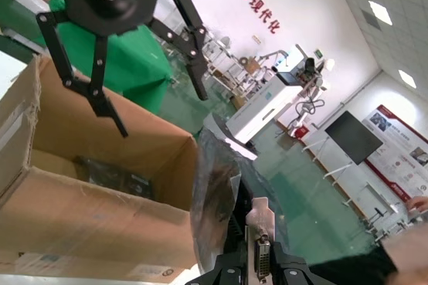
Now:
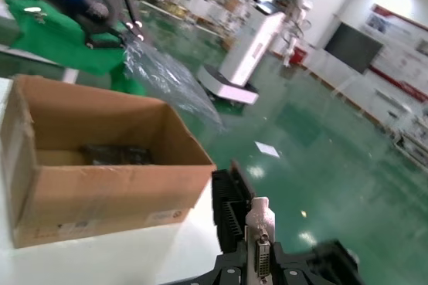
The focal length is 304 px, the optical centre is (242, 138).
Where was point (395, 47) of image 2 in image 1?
[392, 147]
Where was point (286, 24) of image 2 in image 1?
[301, 98]
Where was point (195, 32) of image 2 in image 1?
[211, 82]
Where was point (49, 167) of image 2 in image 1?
[42, 172]
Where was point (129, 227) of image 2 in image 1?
[106, 275]
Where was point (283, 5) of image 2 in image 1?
[302, 80]
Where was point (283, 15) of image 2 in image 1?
[301, 89]
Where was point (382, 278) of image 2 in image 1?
out of view
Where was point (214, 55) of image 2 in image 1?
[222, 108]
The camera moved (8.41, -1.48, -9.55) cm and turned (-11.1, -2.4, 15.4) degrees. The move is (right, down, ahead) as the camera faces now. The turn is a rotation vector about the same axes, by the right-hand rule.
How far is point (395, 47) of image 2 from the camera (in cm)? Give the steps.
In image 1: (392, 147)
Lens distortion: small
Corrected for the turn = (392, 147) rotated by (11.1, 2.4, -15.4) degrees = (401, 44)
Shift in x = 401 - 395 = 6 px, too small to triangulate
Depth ~ 675.4 cm
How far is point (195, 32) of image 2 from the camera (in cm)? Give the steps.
In image 1: (211, 82)
Lens distortion: small
Corrected for the turn = (211, 82) rotated by (11.1, 2.4, -15.4) degrees = (200, 28)
Shift in x = 200 - 195 = 5 px, too small to triangulate
Depth ~ 607.2 cm
